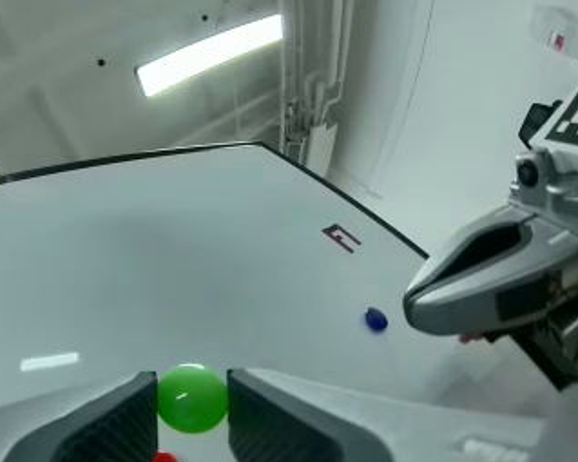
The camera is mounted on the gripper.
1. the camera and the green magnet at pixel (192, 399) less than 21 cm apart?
yep
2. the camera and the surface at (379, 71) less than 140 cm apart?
nope
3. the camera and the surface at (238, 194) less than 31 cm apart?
nope
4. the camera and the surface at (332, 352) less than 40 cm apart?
yep
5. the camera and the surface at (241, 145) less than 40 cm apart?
nope
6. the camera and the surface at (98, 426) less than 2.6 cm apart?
nope
